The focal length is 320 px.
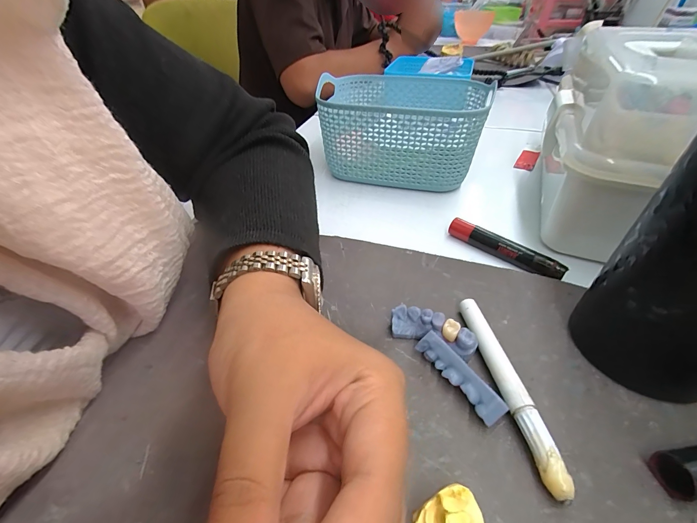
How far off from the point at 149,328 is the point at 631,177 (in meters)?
0.311

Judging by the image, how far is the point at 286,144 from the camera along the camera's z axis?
0.834ft

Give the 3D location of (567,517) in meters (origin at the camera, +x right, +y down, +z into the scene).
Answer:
(0.090, 0.105, 0.132)

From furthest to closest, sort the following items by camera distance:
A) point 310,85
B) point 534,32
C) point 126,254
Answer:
point 534,32 → point 310,85 → point 126,254

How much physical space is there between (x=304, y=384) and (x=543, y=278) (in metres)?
0.200

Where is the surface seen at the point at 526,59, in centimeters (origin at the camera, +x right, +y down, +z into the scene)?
(40.5, -45.8, 73.2)

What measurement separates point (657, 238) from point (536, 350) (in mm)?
83

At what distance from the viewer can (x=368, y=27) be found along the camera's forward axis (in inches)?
37.06

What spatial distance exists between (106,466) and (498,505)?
176 millimetres

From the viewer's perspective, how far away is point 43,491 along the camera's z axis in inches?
5.62

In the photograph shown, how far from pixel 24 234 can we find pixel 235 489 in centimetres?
11.8

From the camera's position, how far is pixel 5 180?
111 mm

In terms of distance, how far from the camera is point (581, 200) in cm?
23.0

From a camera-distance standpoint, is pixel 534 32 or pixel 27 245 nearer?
pixel 27 245

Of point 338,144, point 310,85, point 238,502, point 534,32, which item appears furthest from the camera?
point 534,32

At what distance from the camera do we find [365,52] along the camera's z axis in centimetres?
63.6

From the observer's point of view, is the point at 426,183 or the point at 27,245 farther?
the point at 426,183

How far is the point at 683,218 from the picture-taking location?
13.6cm

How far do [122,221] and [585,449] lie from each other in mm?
243

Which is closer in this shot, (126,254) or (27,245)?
(27,245)

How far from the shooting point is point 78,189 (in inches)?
5.28

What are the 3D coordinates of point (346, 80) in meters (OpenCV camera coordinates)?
(-0.002, -0.207, 0.370)

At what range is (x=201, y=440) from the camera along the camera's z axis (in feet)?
0.514
